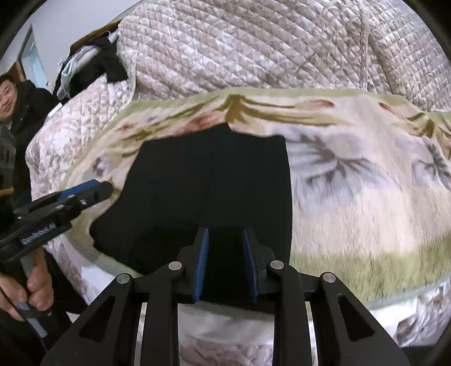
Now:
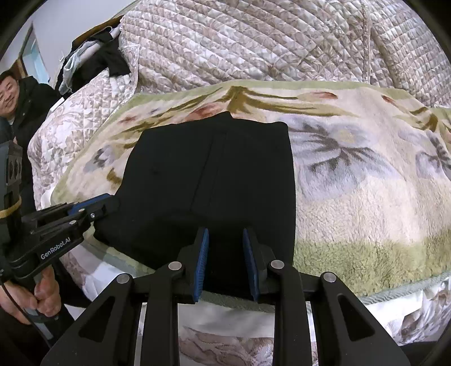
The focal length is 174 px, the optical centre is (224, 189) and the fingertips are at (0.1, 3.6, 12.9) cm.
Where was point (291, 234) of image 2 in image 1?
[287, 246]
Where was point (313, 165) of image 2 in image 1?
[309, 177]
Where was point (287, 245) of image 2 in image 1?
[284, 255]
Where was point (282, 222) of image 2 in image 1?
[279, 231]
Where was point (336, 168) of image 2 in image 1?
[332, 180]
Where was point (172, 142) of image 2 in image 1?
[170, 156]
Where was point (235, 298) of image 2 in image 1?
[234, 307]
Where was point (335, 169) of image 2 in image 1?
[332, 181]
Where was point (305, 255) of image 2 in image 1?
[301, 266]
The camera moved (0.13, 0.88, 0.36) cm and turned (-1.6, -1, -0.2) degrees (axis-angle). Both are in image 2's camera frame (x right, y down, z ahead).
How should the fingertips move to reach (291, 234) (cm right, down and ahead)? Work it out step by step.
In image 1: (287, 246)
Lens distortion: small
Without the rotation = (287, 246) rotated by (1.6, 1, 0.2) degrees = (290, 241)
Parallax in y = 241 − 234 = 7 px, too small to triangulate
Depth ≈ 11.8 cm
Right of the camera ≈ 4.9 cm
Down from the camera ≈ 3.4 cm
From the fingertips = (right, down, depth) − fingertips = (4.9, 3.4, 11.8) − (0.1, 3.6, 12.9) = (4.8, -0.2, -1.1) cm
If I closed now, would that point be between the fingertips? maybe
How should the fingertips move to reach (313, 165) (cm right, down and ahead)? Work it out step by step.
In image 1: (309, 177)
Lens distortion: too large to triangulate
Depth ≈ 17.1 cm
Right of the camera ≈ 9.6 cm
Down from the camera ≈ -2.6 cm
From the fingertips = (right, down, depth) − fingertips = (9.6, -2.6, 17.1) − (0.1, 3.6, 12.9) = (9.5, -6.2, 4.2) cm
If I closed now, would that point be between the fingertips? no
